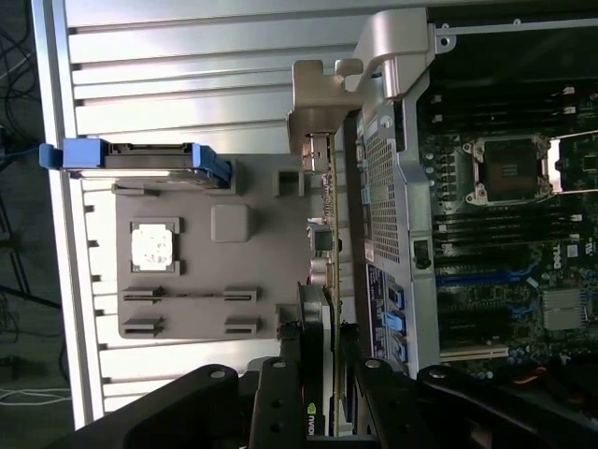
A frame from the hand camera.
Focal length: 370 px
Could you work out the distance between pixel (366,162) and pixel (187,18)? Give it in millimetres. About 262 mm
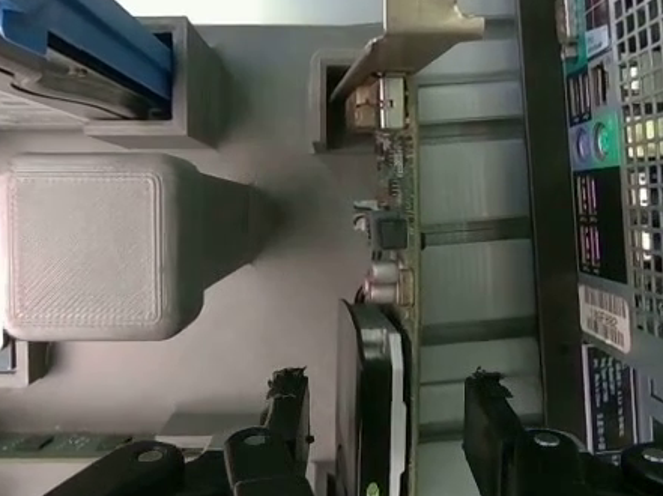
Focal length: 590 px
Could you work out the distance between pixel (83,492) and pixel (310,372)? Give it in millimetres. About 146 mm
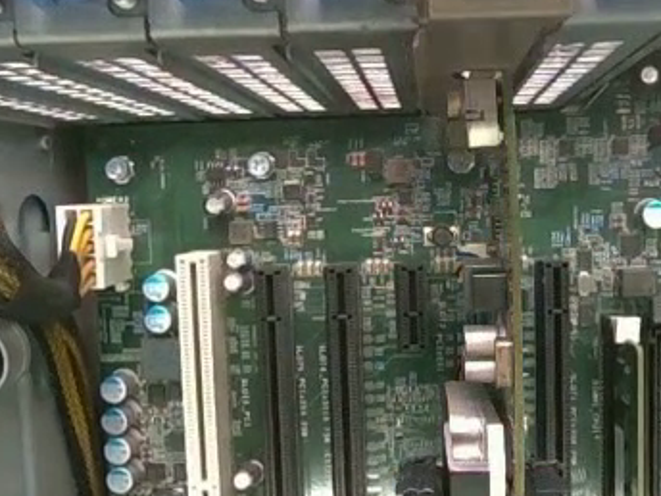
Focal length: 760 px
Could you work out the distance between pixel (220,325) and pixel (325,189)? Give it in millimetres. About 50 mm
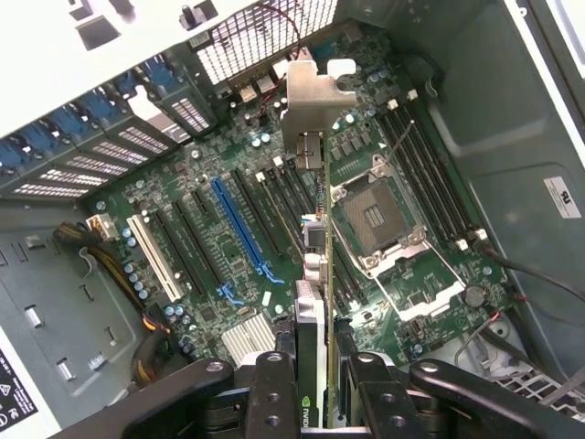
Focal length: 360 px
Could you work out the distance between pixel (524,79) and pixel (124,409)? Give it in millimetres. About 256 mm
